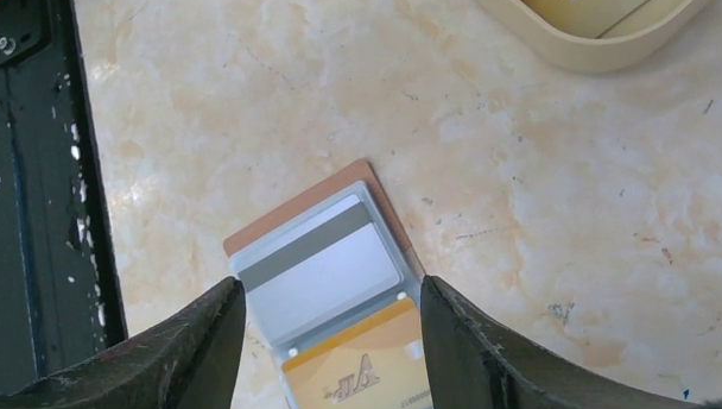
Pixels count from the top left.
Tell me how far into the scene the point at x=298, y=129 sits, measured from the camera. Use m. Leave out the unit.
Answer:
0.318
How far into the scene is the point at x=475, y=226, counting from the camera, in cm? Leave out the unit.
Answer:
27.2
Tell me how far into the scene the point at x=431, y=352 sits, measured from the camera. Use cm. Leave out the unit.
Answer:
13.1
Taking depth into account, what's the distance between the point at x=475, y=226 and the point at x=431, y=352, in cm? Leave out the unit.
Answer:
14.9
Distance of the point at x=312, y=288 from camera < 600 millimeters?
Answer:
yep
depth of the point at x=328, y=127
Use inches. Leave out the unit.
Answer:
12.2
